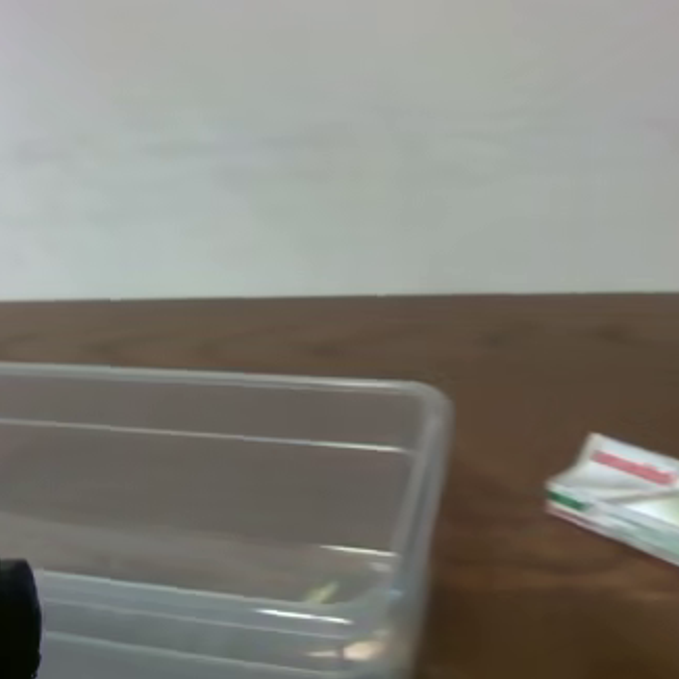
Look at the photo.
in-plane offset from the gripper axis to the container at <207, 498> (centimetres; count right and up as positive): (-8.7, -13.5)
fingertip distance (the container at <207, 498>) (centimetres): 27.2
